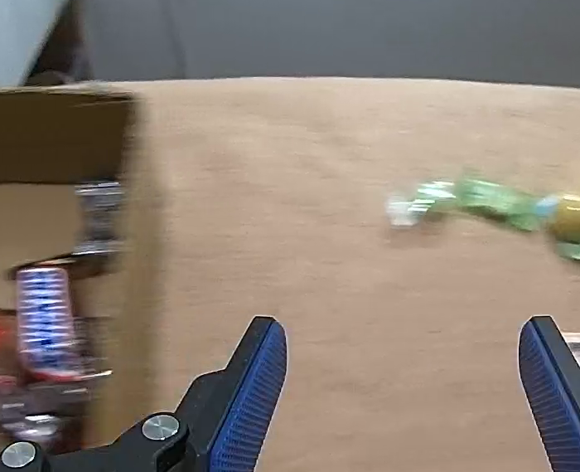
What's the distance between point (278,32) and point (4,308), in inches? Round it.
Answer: 24 inches.
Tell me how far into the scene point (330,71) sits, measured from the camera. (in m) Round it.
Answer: 0.77 metres.
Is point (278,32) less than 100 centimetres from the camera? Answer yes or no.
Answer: Yes.
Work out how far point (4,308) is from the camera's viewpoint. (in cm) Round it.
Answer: 22 centimetres.
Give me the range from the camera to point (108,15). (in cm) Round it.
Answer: 68 centimetres.
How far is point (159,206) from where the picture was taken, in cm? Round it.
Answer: 24 centimetres.
